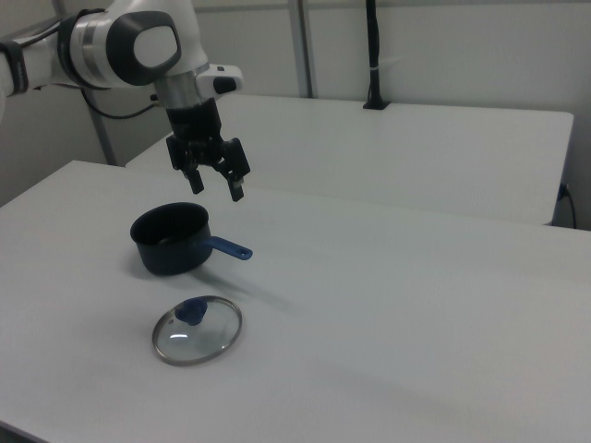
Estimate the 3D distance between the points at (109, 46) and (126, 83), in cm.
5.0
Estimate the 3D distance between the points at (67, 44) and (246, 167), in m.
0.30
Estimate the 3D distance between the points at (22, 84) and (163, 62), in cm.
17.6
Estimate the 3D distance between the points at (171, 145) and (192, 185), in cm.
7.6
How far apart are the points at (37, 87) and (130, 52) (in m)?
0.14
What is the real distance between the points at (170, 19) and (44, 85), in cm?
18.7
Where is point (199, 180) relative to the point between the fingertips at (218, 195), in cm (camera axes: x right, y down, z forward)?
-3.4, -2.6, 2.0
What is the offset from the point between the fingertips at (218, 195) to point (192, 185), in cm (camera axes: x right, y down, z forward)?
-4.5, -1.6, 1.0
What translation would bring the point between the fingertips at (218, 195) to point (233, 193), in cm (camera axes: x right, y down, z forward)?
2.9, -0.1, -4.4
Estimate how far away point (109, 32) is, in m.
0.68
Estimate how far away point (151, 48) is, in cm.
71.1
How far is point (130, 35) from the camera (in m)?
0.69
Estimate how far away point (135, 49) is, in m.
0.69
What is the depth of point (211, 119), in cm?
84.1
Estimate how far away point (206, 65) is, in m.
0.81
